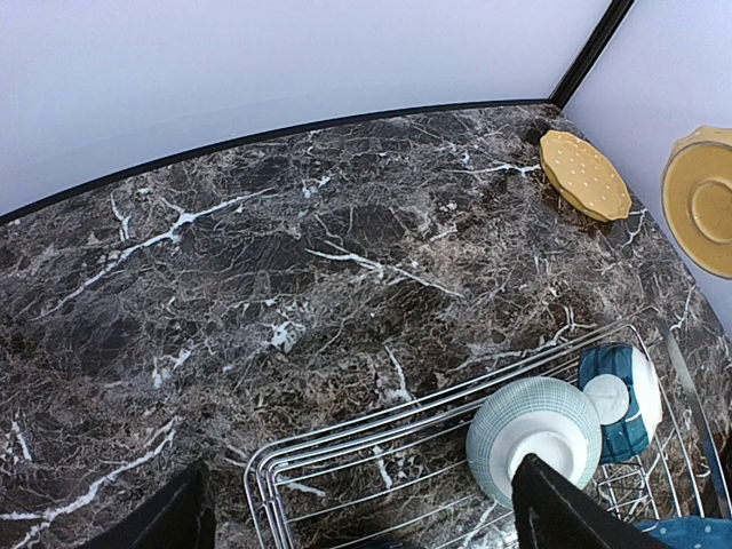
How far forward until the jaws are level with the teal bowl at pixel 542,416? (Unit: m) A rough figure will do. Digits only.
0.12
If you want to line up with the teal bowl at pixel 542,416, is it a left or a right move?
right
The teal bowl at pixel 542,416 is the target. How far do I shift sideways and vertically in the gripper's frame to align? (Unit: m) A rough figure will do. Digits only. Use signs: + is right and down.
(0.12, 0.10)
